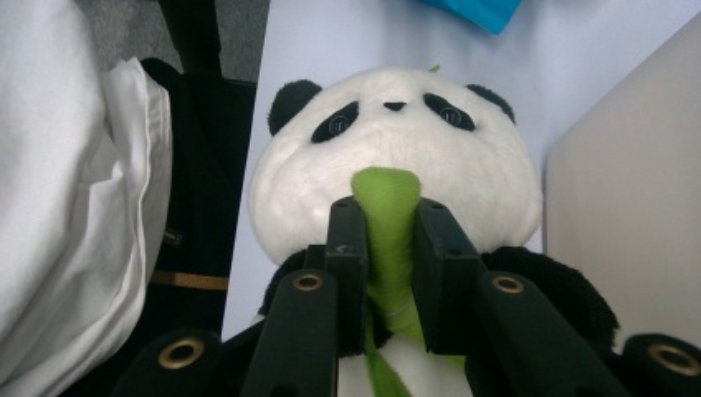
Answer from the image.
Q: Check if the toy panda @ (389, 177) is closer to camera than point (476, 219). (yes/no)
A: Yes
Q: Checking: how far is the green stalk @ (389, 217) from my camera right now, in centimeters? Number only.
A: 9.8
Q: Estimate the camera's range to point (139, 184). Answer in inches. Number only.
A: 11.0
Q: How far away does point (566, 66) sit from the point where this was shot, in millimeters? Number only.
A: 284
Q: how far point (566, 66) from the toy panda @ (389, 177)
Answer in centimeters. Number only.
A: 25.6
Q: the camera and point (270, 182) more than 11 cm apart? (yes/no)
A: Yes
